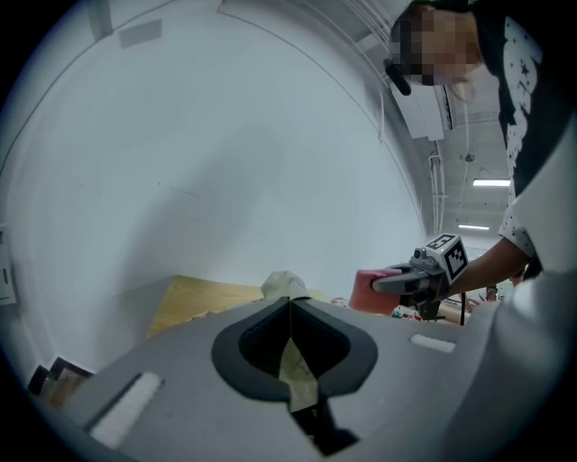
- Please tell me the depth of pixel x=233, y=273 as seen from the camera.
(A) 78.3 cm
(B) 43.7 cm
- B
- Please tell me the depth of pixel x=313, y=174 as seen from the camera.
(A) 59.6 cm
(B) 31.9 cm
- A
- Please tell me the depth of pixel x=191, y=190 as seen from the camera.
(A) 34.9 cm
(B) 69.8 cm
(C) 49.4 cm
(D) 98.6 cm
- A
- Please tell me the depth of pixel x=326, y=251 as seen from the camera.
(A) 67.9 cm
(B) 131.4 cm
- A
- Please tell me the depth of pixel x=184, y=138 as seen from the camera.
(A) 10.9 cm
(B) 18.4 cm
(C) 53.1 cm
(D) 31.3 cm
- D
- Please tell me the depth of pixel x=397, y=218 as seen from the camera.
(A) 132.5 cm
(B) 66.7 cm
- A
- Depth of pixel x=404, y=293 from the viewer?
(A) 31.1 cm
(B) 18.2 cm
(C) 52.9 cm
- B
